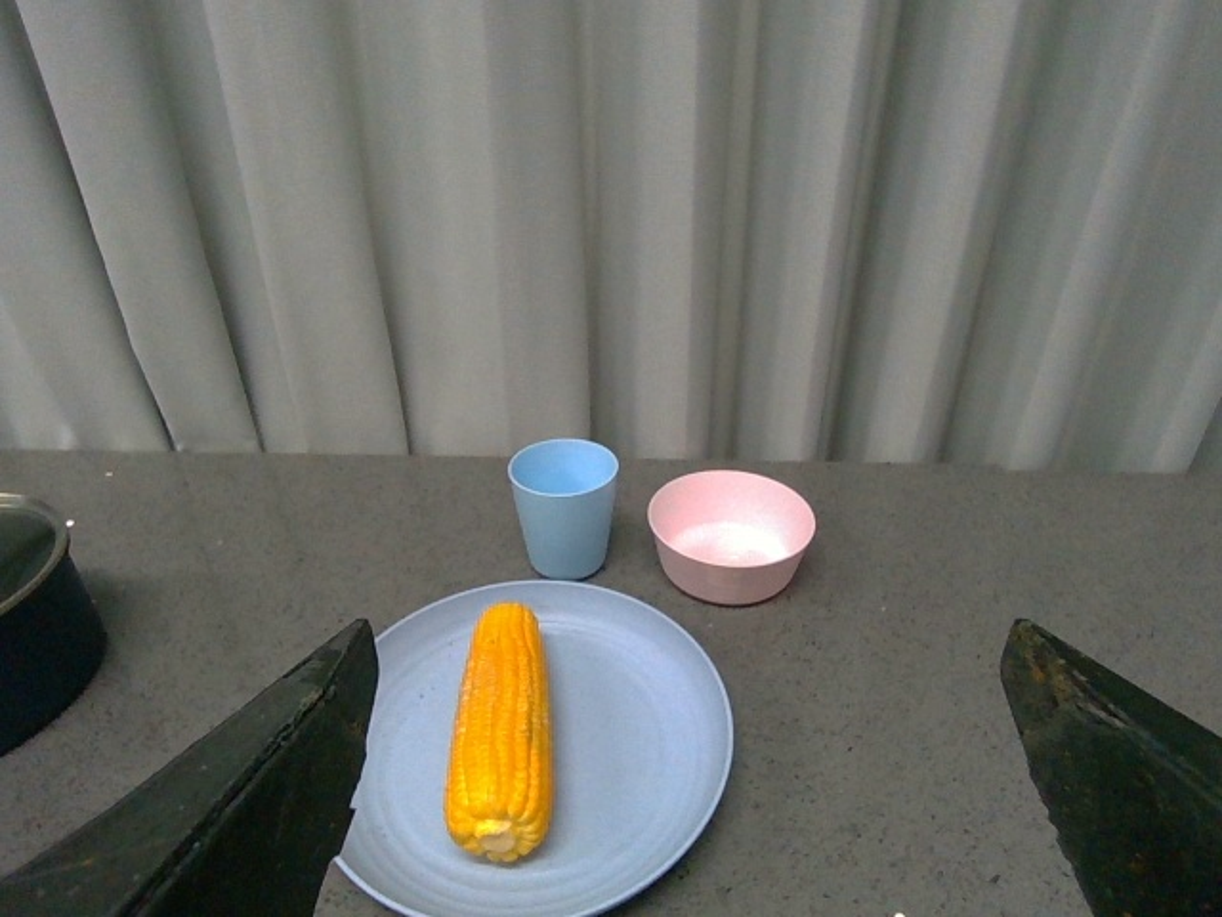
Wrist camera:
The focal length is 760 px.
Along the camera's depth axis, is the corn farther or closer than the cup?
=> Closer
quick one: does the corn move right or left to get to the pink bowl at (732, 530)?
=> Right
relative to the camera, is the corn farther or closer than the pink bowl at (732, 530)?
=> Closer
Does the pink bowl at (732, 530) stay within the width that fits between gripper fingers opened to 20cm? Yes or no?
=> Yes
